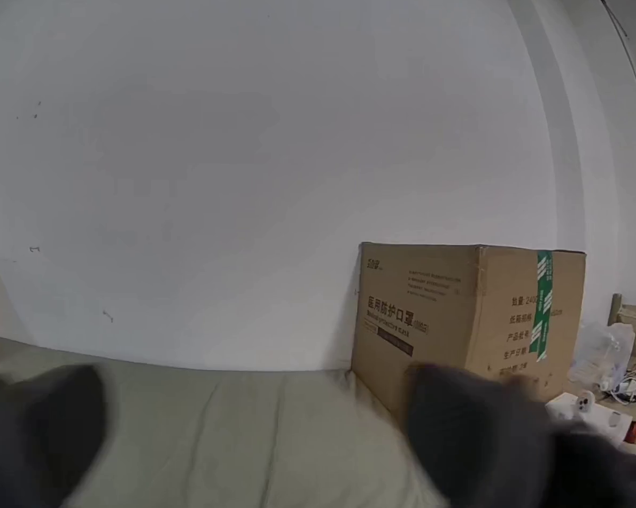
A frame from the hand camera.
**What's the distance to point (230,339) from the camera position?**
104.2 cm

**Give me the depth of point (391,47).**
118.6 cm

**What's the depth of point (111,469) in this frame?**
40.0 cm

